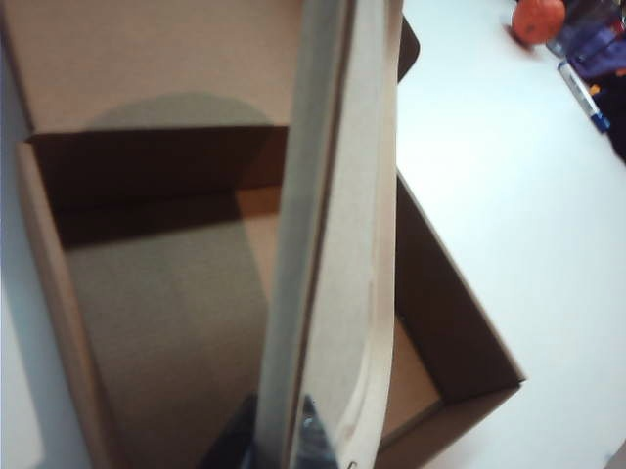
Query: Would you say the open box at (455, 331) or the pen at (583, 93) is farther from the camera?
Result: The pen
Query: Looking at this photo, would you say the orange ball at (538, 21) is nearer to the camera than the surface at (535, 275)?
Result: No
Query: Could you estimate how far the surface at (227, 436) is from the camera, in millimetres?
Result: 82 mm
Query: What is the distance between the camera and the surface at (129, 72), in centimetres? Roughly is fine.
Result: 23 cm
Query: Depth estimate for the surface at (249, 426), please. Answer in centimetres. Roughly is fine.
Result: 8 cm
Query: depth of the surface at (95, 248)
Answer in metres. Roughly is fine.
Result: 0.23 m
